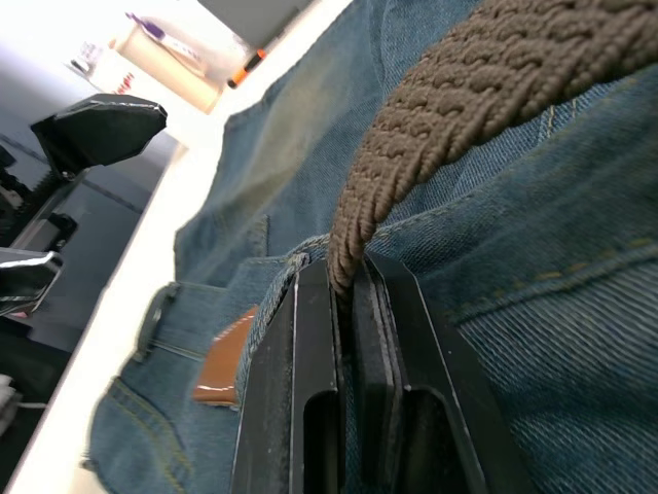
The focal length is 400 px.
ok so the braided belt located at (463, 82) and the spot at (112, 107), which one is further away from the camera in this shot
The spot at (112, 107).

Which one is more in the foreground, the spot at (417, 307) or the spot at (49, 160)?
The spot at (417, 307).

Report the depth value at the spot at (602, 430). Give it in cm. A rough figure will do. Spell it out.
Seven centimetres.

Determine the distance from the braided belt located at (463, 82) to the spot at (49, 160). Give it in cm. A rough figure will do. Spell it out.
Twenty-two centimetres.

